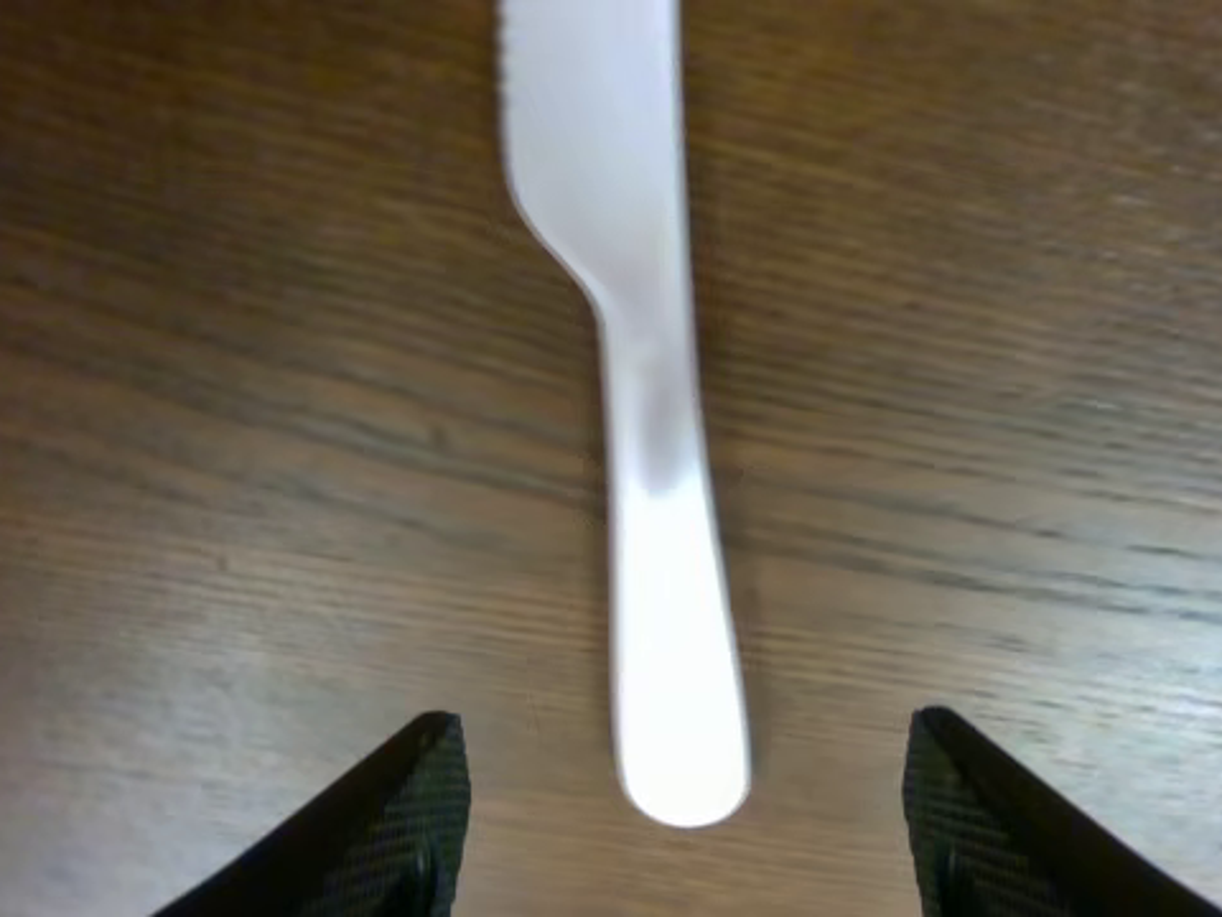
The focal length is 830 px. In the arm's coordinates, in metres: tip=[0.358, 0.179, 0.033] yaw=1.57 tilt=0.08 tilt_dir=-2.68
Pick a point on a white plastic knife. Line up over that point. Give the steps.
White plastic knife: pixel (591, 49)
Going straight down, the gripper lands at: (698, 568)
Gap right in the picture: about -0.015 m
Gap up in the picture: about 0.077 m
Picture right, in the arm's axes = (cos(yaw), sin(yaw)) = (cos(1.57), sin(1.57)) = (0.001, 1.000)
Picture up, in the arm's axes = (-sin(yaw), cos(yaw)) = (-1.000, 0.001)
Move = gap right * picture right + gap up * picture up = -0.015 * (0.001, 1.000) + 0.077 * (-1.000, 0.001) = (-0.077, -0.015) m
Goal = tip + move = (0.358, 0.179) + (-0.077, -0.015) = (0.281, 0.164) m
Distance to move = sqrt((-0.077)^2 + (-0.015)^2) = 0.078 m
Lined up before moving (within 0.02 m)? 0.078 >= 0.02, so no
